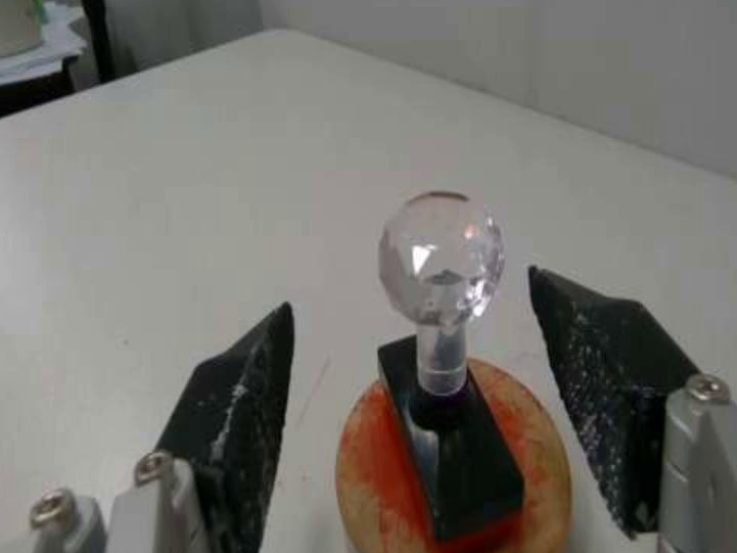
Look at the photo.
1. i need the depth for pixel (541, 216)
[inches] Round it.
11 inches
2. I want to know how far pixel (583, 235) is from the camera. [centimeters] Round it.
26 centimeters
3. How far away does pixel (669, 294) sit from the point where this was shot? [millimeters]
228 millimeters
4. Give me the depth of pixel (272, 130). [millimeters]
363 millimeters
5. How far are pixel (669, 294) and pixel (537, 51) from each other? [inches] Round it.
7 inches
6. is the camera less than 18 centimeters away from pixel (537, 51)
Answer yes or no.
no
